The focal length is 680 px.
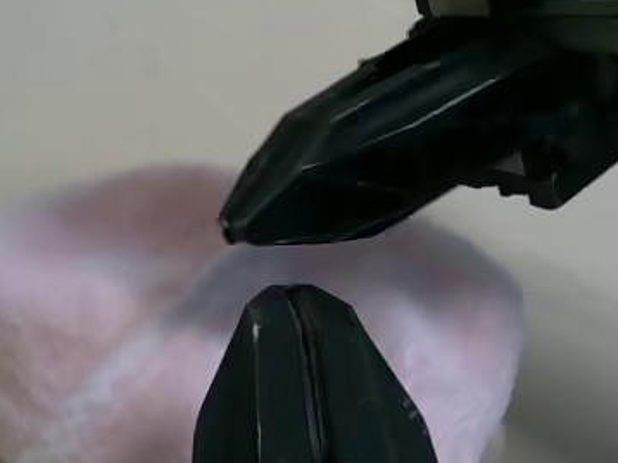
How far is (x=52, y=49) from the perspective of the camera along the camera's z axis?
0.317 meters

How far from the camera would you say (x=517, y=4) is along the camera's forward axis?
16.4 cm

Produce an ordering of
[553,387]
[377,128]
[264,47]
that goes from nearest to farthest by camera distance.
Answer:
[377,128] → [553,387] → [264,47]

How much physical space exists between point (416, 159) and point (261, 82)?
0.630 ft

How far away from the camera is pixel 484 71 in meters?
0.155

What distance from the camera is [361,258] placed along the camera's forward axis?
185 millimetres

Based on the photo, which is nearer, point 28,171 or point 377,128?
point 377,128

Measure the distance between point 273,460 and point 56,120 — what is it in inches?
9.79

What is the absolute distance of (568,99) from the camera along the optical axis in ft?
0.540

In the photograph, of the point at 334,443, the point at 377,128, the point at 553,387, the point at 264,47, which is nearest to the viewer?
the point at 334,443

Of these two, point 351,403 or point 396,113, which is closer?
point 351,403

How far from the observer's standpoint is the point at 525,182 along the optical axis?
176mm

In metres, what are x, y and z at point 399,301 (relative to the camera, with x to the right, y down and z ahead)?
(0.023, 0.018, 0.178)

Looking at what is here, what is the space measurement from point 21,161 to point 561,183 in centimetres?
20.4

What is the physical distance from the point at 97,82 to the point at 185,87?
4.0 cm

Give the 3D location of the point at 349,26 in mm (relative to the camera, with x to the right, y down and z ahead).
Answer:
(21, -108, 371)

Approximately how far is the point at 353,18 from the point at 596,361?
21.7cm

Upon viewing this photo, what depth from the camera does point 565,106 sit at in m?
0.164

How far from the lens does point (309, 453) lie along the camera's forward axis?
76mm

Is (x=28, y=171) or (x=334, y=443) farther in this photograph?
(x=28, y=171)

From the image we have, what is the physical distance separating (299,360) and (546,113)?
0.100 metres

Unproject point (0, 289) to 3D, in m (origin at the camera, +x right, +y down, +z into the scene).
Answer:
(-0.087, 0.016, 0.186)

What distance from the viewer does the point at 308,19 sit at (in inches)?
14.51
